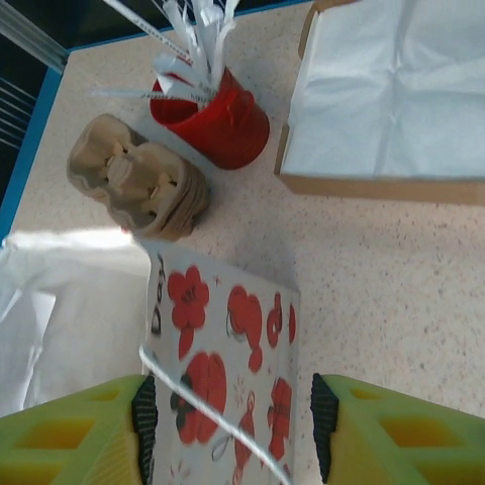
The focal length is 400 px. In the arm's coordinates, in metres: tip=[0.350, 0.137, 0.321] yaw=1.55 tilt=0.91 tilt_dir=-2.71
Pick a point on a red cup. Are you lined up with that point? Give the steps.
Red cup: pixel (228, 130)
Spot straight below the gripper: (404, 381)
Gap right in the image ≈ -0.133 m
Gap up in the image ≈ 0.262 m
Image right, in the arm's axes = (cos(yaw), sin(yaw)) = (cos(1.55), sin(1.55)) = (0.021, 1.000)
Image up, in the arm's axes = (-sin(yaw), cos(yaw)) = (-1.000, 0.021)
Move = gap right * image right + gap up * image up = -0.133 * (0.021, 1.000) + 0.262 * (-1.000, 0.021) = (-0.265, -0.127) m
Goal = tip + move = (0.350, 0.137) + (-0.265, -0.127) = (0.085, 0.010) m
Distance to move = sqrt((-0.265)^2 + (-0.127)^2) = 0.294 m
Lined up (within 0.02 m)? 0.294 >= 0.02, so no
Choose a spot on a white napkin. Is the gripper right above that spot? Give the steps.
White napkin: pixel (414, 88)
Spot straight below the gripper: (404, 381)
Gap right in the image ≈ 0.052 m
Gap up in the image ≈ 0.258 m
Image right, in the arm's axes = (cos(yaw), sin(yaw)) = (cos(1.55), sin(1.55)) = (0.021, 1.000)
Image up, in the arm's axes = (-sin(yaw), cos(yaw)) = (-1.000, 0.021)
Move = gap right * image right + gap up * image up = 0.052 * (0.021, 1.000) + 0.258 * (-1.000, 0.021) = (-0.257, 0.057) m
Goal = tip + move = (0.350, 0.137) + (-0.257, 0.057) = (0.093, 0.194) m
Distance to move = sqrt((-0.257)^2 + 0.057^2) = 0.263 m
Lined up (within 0.02 m)? 0.263 >= 0.02, so no
